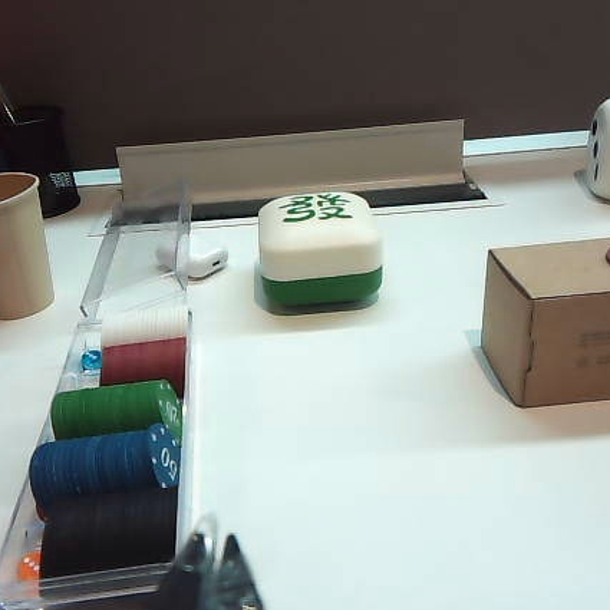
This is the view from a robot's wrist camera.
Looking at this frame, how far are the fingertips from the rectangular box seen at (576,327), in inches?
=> About 11.4 inches.
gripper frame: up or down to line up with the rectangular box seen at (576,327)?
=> Down.
